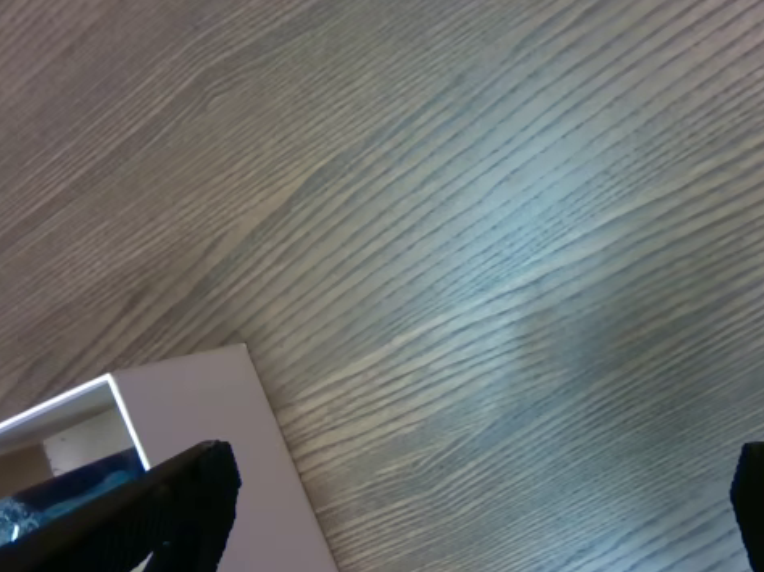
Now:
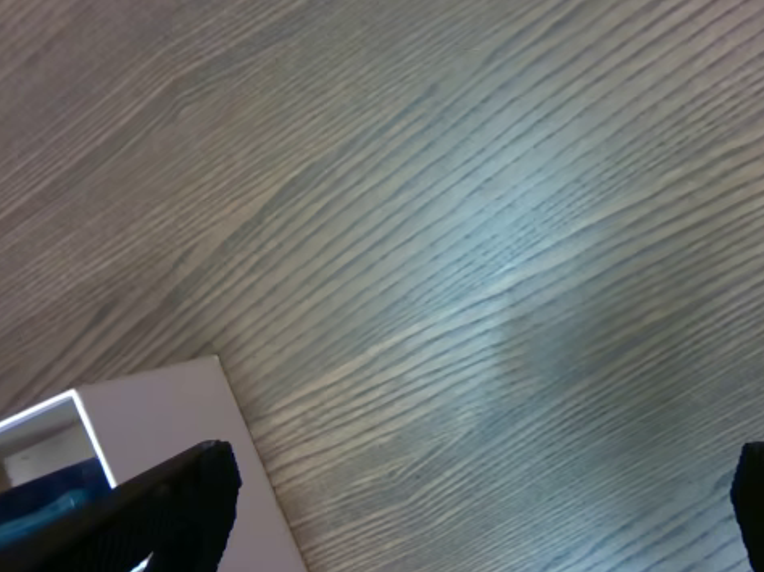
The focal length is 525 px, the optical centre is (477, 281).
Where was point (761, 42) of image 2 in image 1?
out of view
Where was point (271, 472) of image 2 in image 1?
[297, 459]
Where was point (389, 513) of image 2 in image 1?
[412, 502]
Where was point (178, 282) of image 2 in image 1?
[207, 271]
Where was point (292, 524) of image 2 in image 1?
[317, 510]
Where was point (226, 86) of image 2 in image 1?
[255, 76]
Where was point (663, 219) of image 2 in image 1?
[694, 212]
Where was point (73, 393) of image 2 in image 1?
[108, 378]
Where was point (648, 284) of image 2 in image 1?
[678, 277]
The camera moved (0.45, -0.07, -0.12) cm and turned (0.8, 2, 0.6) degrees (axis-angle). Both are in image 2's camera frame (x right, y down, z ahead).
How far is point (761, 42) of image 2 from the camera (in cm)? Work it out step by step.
Same point in image 1: out of view, so can't triangulate
Estimated depth ≈ 29.3 cm
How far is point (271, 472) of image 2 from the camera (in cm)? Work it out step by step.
Same point in image 1: (297, 459)
Lens distortion: small
Without the rotation = (297, 459) rotated by (-0.8, -2, -0.6) degrees = (277, 472)
Disparity in x = 277 - 271 = 6 px, too small to triangulate
Estimated depth ≈ 33.9 cm
